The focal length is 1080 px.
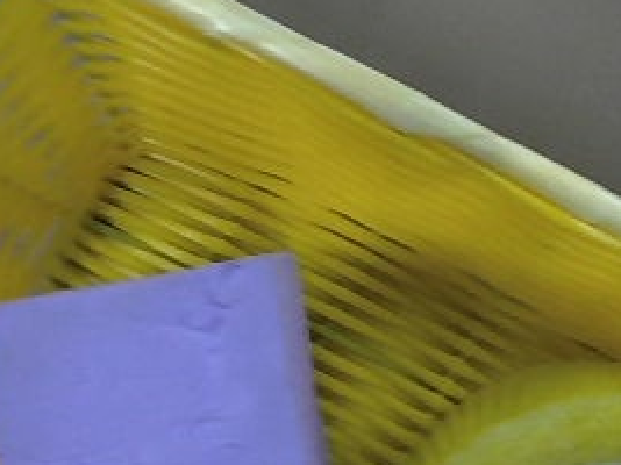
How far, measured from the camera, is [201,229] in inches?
11.07

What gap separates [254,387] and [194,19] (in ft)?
0.265

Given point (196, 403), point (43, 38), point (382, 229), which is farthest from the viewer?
point (382, 229)

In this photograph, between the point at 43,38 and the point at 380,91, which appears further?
the point at 43,38

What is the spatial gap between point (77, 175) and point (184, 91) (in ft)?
0.127

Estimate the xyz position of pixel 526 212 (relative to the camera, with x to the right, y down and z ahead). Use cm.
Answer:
(4.6, -0.4, 22.6)

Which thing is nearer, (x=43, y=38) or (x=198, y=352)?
(x=198, y=352)

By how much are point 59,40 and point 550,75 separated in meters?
0.123

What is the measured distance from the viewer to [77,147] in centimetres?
27.4

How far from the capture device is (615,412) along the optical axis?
21.4 cm

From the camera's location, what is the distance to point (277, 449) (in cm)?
21.3

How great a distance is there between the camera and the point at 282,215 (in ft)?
0.908

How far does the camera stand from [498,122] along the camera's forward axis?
0.920 feet

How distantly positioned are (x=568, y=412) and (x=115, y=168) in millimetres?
133

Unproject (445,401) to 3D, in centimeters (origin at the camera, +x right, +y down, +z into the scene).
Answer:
(3.4, 4.2, 27.0)

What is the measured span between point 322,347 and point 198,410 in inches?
2.51

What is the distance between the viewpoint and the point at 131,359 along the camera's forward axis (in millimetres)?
216

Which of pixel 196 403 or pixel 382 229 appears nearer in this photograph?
pixel 196 403

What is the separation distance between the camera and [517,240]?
24.0cm

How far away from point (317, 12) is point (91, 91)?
0.063 meters

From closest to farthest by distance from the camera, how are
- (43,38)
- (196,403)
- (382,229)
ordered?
(196,403) < (43,38) < (382,229)

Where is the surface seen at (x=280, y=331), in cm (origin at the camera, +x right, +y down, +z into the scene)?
(-0.6, 1.9, 21.4)

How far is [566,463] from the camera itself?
0.216 metres
